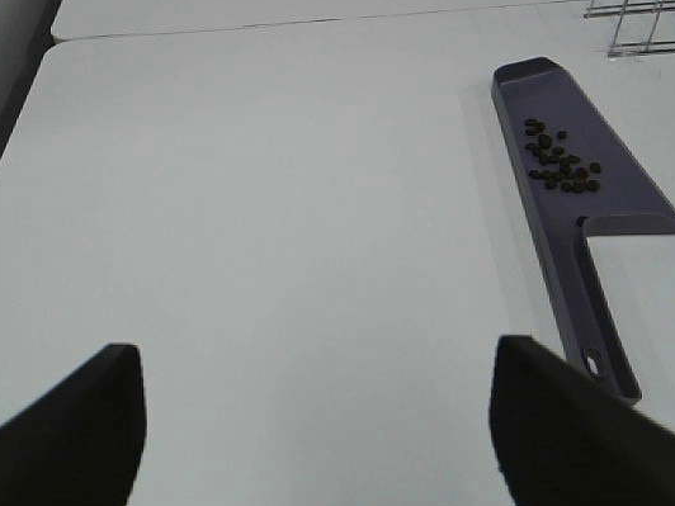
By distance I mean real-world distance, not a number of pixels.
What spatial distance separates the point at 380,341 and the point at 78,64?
0.46 m

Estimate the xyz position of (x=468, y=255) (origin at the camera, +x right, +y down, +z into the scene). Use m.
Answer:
(0.097, 0.002, 0.467)

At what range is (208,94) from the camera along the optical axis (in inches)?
23.82

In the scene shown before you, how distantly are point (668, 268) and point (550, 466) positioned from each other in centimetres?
40.8

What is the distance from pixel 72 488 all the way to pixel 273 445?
0.988ft

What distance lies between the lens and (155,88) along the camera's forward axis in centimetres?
61.5

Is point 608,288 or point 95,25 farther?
point 95,25

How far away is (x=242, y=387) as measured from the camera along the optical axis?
0.40 m

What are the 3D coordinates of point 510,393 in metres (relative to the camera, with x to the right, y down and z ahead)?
(0.030, 0.025, 0.114)

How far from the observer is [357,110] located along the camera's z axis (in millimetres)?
583

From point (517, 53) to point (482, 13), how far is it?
3.23 inches

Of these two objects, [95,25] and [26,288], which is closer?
[26,288]

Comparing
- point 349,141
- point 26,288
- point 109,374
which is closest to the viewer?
point 109,374

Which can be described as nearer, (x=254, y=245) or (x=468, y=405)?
(x=468, y=405)

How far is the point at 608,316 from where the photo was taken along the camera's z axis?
41.3 centimetres

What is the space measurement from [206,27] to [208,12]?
32 mm

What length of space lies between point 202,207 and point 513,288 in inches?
9.80

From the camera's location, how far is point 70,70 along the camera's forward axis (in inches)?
25.14

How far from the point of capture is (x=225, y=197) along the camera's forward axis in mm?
514

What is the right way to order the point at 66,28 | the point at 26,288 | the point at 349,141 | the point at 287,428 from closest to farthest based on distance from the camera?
1. the point at 287,428
2. the point at 26,288
3. the point at 349,141
4. the point at 66,28

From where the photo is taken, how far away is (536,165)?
0.53 metres

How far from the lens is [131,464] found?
11.2cm

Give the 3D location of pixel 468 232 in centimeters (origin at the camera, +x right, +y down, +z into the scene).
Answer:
(10.0, -1.6, 48.2)
